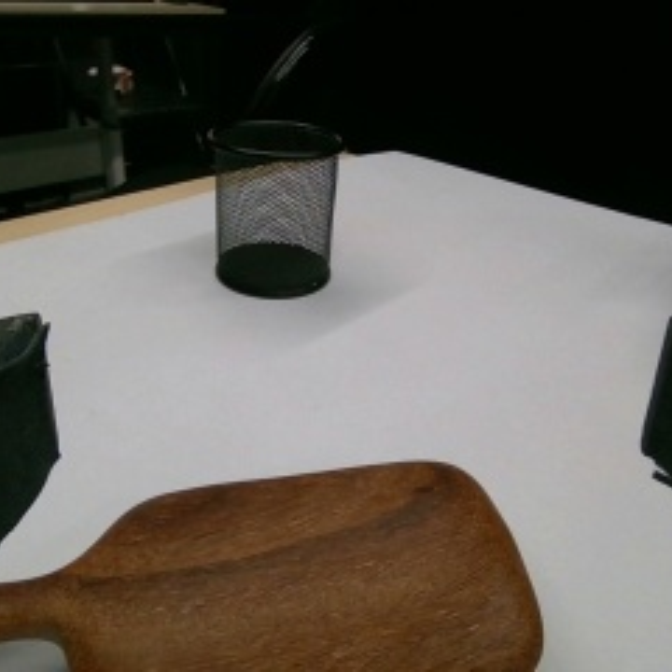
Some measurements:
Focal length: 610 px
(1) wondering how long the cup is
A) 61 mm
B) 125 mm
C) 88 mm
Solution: B)
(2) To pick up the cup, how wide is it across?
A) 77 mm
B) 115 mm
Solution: A)
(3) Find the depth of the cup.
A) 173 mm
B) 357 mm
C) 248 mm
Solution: B)
